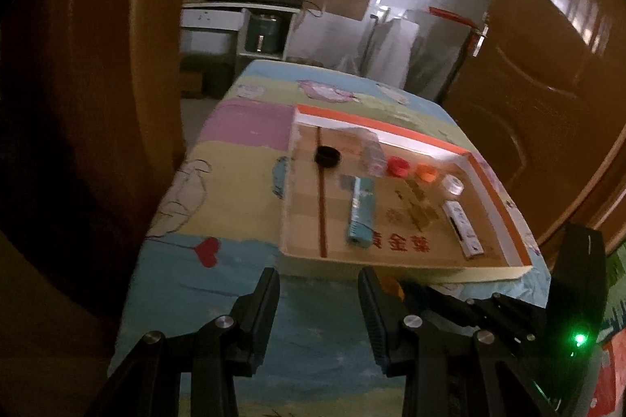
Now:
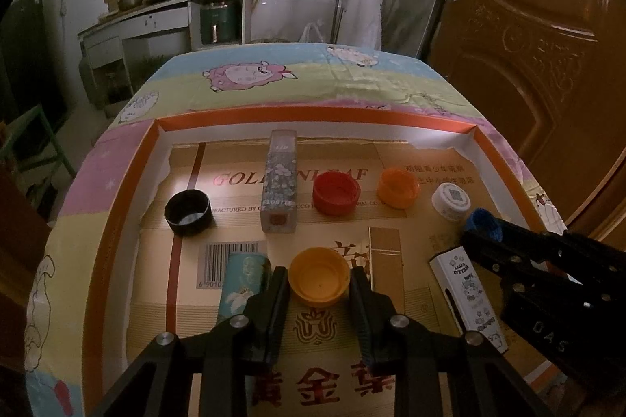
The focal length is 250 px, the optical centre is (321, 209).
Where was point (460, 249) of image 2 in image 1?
[457, 202]
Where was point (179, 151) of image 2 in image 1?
[304, 127]
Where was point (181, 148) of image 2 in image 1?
[305, 126]
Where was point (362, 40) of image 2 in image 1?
[389, 78]
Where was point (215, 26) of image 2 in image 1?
[261, 36]
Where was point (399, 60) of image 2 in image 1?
[425, 104]
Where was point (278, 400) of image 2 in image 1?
[379, 245]
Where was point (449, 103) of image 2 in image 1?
[456, 139]
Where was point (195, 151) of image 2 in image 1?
[314, 130]
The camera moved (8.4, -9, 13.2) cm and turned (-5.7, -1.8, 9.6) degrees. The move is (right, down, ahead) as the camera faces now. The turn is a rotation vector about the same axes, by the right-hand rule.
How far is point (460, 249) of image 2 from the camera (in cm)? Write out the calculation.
Same point in image 1: (457, 202)
Lens distortion: too large to triangulate
Estimated depth ≈ 13.7 cm
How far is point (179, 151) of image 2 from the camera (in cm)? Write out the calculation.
Same point in image 1: (304, 127)
Lens distortion: too large to triangulate
Estimated depth ≈ 18.0 cm
